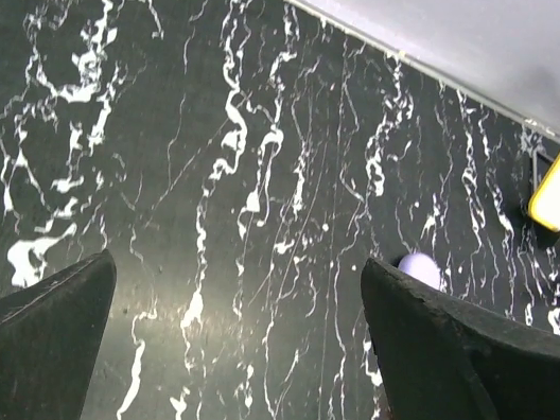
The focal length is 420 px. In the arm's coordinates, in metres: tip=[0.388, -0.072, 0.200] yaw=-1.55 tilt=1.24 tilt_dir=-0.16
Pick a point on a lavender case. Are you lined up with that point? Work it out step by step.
Lavender case: at (421, 267)
Going straight down, the gripper lands at: (126, 306)
Offset right in the picture ≈ 0.285 m
Offset up in the picture ≈ 0.048 m
Picture right, in the arm's axes = (cos(yaw), sin(yaw)) = (cos(-1.55), sin(-1.55)) = (0.021, -1.000)
Picture up, in the arm's axes = (-sin(yaw), cos(yaw)) = (1.000, 0.021)
Move = offset right · picture right + offset up · picture up = 0.285 · (0.021, -1.000) + 0.048 · (1.000, 0.021) = (0.054, -0.284) m
Target = tip + move = (0.388, -0.072) + (0.054, -0.284) = (0.442, -0.356) m
Distance to move = √(0.054² + (-0.284)²) = 0.289 m
Lined up (within 0.02 m)? 0.289 ≥ 0.02, so no
